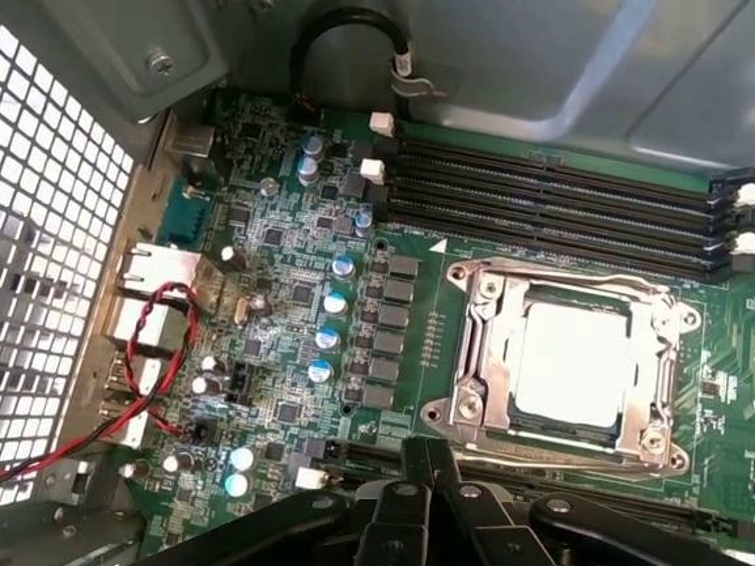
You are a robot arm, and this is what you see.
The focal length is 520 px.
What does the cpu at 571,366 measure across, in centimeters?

roughly 4.4cm

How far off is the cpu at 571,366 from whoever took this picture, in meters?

Maybe 0.192m.

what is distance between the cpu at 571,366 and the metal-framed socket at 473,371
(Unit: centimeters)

Best guess: 3.7cm.

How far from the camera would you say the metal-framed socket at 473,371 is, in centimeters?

The metal-framed socket at 473,371 sits about 19.3cm away.

